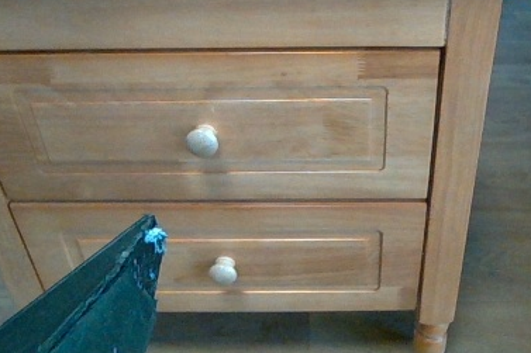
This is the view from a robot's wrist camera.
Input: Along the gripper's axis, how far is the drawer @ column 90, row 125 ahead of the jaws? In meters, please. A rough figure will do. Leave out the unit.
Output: 0.30
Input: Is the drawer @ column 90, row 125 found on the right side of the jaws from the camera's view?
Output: Nope
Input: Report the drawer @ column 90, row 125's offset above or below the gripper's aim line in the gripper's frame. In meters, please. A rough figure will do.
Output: 0.17 down
